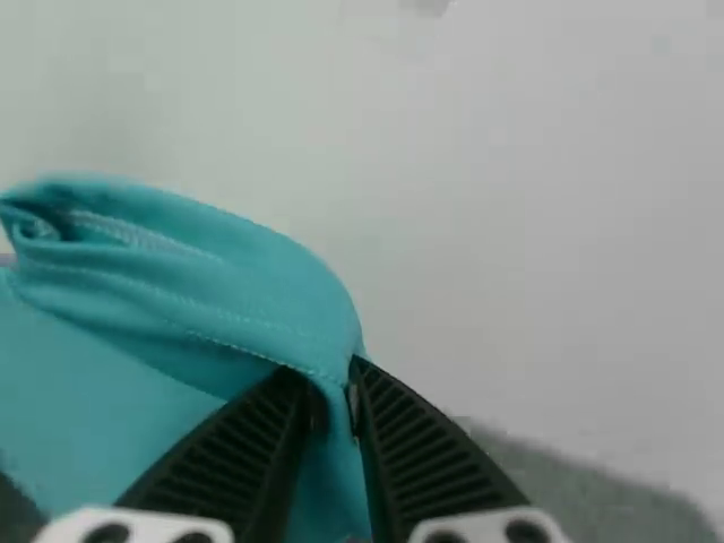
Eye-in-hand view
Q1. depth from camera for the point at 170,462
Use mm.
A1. Depth: 87 millimeters.

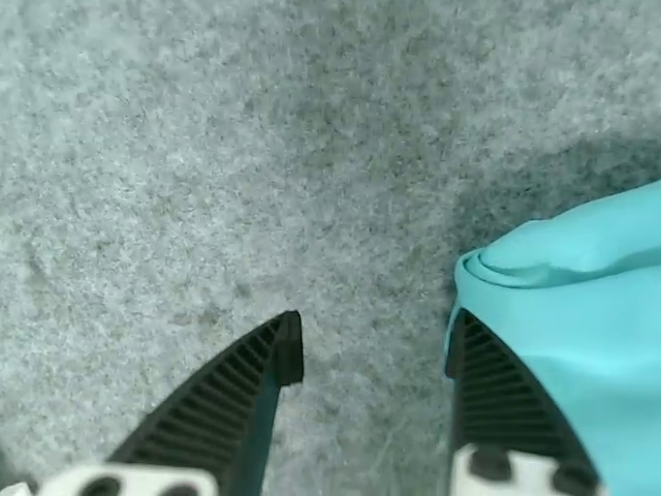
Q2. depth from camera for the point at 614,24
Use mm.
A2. Depth: 166 millimeters.

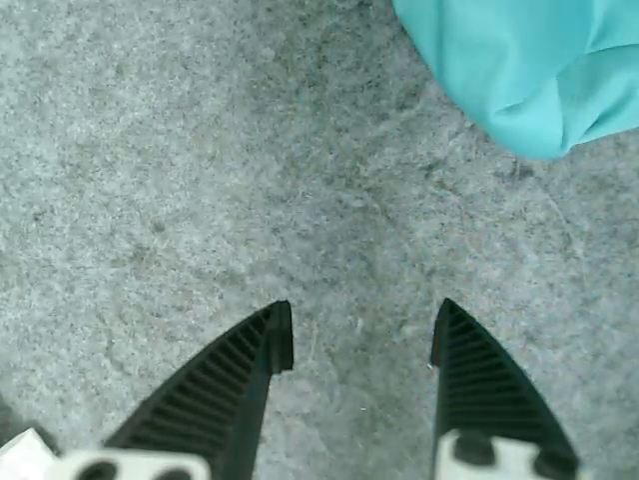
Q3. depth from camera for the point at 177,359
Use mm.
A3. Depth: 229 millimeters.

